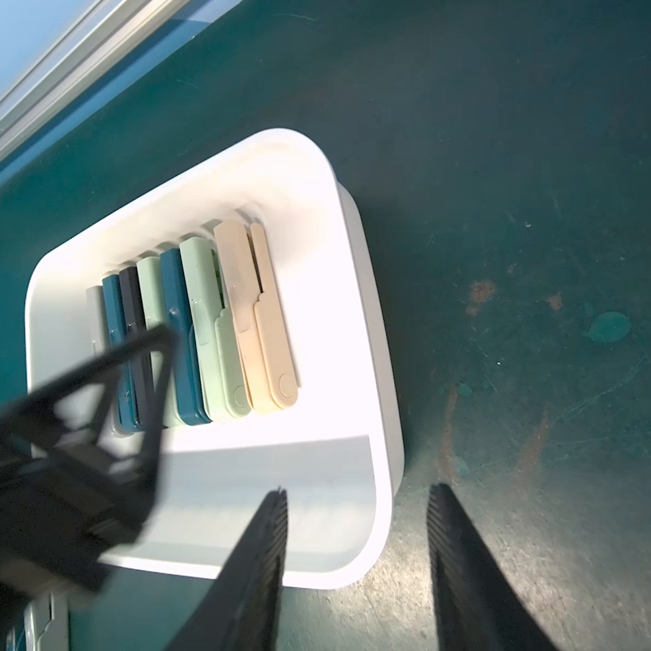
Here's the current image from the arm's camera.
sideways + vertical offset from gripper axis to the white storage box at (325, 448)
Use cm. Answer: It's 1.6 centimeters to the left and 11.8 centimeters down.
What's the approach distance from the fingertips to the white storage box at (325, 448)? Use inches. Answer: Close to 5.6 inches.
